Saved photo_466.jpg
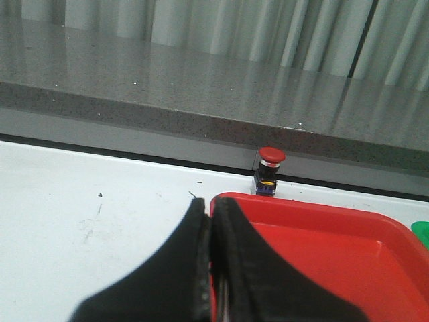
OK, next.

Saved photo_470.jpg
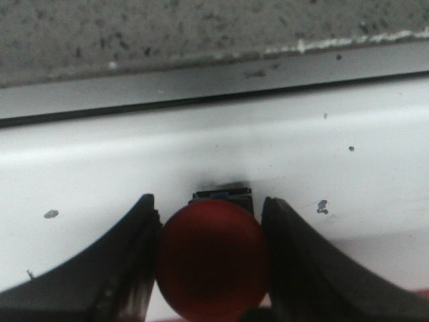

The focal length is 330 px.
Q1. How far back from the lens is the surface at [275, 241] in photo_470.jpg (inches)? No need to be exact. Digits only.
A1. 4

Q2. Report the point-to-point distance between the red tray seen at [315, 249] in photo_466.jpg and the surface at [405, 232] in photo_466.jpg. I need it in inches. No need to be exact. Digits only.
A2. 5

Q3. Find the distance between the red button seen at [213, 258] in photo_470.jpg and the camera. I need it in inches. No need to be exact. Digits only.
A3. 4

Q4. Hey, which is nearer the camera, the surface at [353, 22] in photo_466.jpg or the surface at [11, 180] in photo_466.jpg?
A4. surface at [11, 180] in photo_466.jpg

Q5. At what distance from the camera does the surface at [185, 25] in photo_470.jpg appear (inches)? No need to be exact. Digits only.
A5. 4

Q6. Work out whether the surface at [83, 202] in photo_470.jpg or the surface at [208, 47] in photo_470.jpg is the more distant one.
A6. surface at [83, 202] in photo_470.jpg

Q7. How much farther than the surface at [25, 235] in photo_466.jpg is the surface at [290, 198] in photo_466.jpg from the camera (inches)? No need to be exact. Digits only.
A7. 7

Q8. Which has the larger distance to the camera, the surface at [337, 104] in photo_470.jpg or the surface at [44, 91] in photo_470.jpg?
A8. surface at [337, 104] in photo_470.jpg

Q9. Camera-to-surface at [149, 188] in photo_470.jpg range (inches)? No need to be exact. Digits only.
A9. 7

